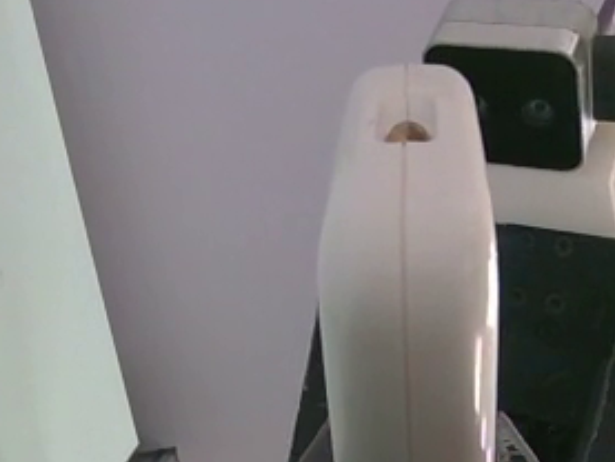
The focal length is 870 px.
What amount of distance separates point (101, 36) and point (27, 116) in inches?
5.65

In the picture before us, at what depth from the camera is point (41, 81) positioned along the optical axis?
0.678 m

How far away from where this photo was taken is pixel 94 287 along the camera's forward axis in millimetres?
704

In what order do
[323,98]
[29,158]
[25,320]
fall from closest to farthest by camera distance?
[25,320] → [29,158] → [323,98]

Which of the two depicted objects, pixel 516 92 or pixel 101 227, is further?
pixel 101 227

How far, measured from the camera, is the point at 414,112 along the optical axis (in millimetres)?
104

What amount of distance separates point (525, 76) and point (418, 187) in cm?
14.1

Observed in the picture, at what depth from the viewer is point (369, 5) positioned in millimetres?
730

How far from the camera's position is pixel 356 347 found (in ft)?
0.279

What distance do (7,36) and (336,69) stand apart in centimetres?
25.2

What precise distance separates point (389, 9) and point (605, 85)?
1.729ft

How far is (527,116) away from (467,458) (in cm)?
15.4

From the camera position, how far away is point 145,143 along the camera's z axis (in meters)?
0.762

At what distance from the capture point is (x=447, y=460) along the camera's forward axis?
8.8 centimetres

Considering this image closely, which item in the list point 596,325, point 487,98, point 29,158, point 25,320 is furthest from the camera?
point 29,158

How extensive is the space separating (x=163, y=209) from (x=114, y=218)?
0.138 feet

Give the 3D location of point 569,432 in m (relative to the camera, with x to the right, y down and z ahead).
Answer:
(0.064, 0.049, 0.203)

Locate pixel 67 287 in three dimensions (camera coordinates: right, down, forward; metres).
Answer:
(-0.168, 0.041, 0.645)

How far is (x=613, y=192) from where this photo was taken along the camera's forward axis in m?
0.232

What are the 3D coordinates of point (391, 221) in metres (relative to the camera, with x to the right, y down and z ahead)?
(0.009, -0.001, 0.086)

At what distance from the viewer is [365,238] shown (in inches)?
3.36

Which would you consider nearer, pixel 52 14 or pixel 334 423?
pixel 334 423

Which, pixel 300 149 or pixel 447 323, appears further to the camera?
pixel 300 149
